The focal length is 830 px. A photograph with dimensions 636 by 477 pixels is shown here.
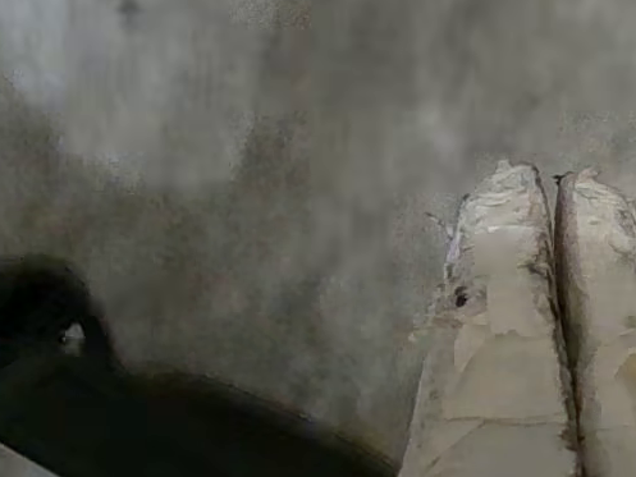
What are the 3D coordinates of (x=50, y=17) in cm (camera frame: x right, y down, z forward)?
(-16.0, -13.6, 54.5)

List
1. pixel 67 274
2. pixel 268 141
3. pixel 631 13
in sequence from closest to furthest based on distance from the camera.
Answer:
pixel 631 13 < pixel 268 141 < pixel 67 274

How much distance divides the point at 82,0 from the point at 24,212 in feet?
0.48

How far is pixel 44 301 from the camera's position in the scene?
56.3cm

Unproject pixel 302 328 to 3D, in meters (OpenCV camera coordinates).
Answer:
(-0.008, 0.059, 0.556)

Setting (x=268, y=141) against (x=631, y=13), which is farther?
(x=268, y=141)

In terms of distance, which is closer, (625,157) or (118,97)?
(625,157)

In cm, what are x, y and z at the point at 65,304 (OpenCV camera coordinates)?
(-16.0, 4.4, 57.5)

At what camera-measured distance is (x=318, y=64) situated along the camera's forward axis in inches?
20.03

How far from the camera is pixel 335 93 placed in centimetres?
51.1

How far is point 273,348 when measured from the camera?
565mm

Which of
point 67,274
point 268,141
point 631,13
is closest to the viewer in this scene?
point 631,13

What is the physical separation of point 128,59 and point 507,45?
0.23m

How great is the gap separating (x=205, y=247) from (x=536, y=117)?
0.23 m

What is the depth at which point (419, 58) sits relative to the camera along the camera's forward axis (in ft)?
1.61

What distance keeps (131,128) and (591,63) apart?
0.950 feet

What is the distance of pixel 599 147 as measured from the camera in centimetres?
47.7

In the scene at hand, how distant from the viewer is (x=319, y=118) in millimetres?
517

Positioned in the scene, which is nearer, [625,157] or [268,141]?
[625,157]

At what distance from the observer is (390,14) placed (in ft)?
1.61

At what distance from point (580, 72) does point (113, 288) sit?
33.6cm

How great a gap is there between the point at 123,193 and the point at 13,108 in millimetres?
86

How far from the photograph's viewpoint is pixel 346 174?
0.52m
